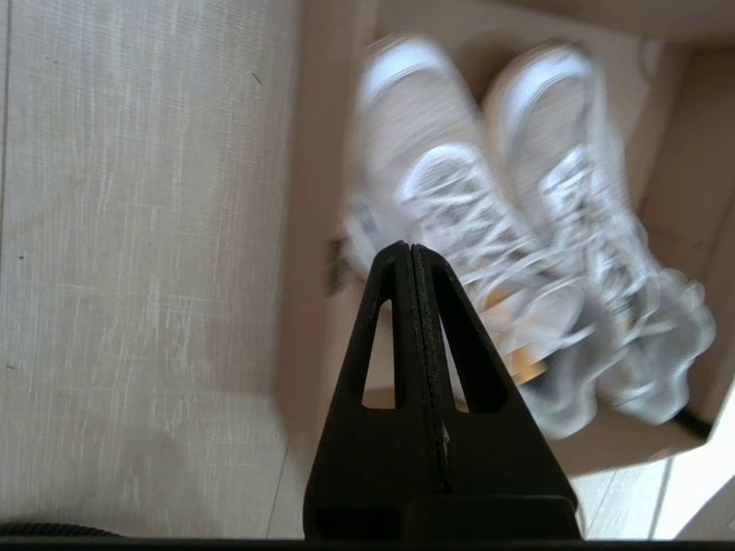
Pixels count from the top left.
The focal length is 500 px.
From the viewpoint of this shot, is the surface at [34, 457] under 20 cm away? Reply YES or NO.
NO
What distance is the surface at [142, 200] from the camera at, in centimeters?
Approximately 30.9 cm.
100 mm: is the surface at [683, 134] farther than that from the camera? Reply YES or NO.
YES
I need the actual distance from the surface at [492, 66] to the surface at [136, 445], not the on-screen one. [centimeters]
35.7 cm
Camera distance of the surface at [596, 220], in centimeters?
I'd estimate 29.7 cm.
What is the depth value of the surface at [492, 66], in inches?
Somewhere near 12.4 in.
